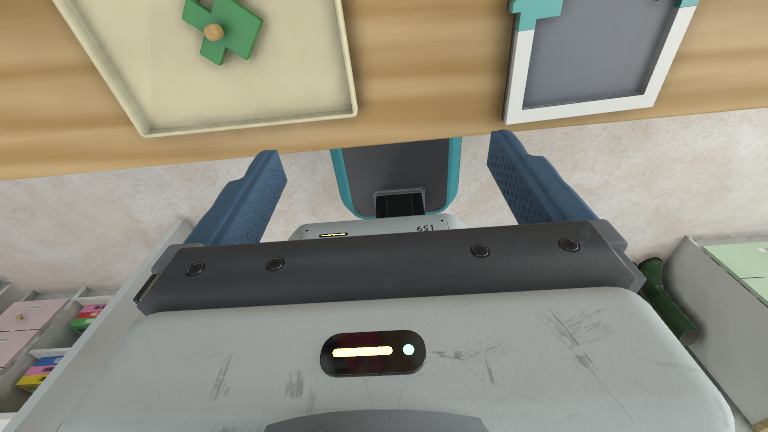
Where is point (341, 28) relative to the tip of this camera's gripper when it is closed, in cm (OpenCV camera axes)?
(-4.2, -15.3, 13.2)

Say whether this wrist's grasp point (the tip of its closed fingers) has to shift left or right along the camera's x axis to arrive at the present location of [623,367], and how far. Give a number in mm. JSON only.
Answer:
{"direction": "right", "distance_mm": 39}

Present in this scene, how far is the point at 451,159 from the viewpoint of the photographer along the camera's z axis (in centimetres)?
97.8

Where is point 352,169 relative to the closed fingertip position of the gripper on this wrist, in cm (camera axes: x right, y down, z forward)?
(-10.5, -12.4, 83.7)

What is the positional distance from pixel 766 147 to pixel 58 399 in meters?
2.733

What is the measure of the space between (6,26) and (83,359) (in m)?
1.110

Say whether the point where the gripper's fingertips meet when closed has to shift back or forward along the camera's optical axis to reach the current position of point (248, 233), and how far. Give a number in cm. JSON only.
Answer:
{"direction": "back", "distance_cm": 4.0}

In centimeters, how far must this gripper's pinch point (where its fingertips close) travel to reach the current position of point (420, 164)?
84.6

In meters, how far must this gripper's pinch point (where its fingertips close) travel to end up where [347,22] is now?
0.224

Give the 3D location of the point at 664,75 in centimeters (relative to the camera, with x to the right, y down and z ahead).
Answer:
(30.1, -15.1, 32.0)

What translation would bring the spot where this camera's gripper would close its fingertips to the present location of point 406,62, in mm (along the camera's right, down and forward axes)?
(25, -138, 168)

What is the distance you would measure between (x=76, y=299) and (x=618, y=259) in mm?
2550

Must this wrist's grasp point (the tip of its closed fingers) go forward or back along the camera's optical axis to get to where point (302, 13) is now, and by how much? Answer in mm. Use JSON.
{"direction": "forward", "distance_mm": 136}

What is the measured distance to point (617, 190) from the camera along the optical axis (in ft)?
4.537

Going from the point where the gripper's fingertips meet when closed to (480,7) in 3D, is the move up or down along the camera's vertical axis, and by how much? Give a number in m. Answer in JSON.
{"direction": "up", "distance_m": 0.176}

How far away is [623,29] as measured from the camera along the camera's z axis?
0.300 metres

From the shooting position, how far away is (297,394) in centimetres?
5.0

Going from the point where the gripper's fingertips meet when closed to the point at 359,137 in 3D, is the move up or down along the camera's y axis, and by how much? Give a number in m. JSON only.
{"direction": "up", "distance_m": 0.070}

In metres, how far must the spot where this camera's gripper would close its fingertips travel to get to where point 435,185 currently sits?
0.900

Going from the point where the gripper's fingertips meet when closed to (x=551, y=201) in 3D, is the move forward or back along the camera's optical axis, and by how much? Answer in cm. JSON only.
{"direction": "back", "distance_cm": 5.8}
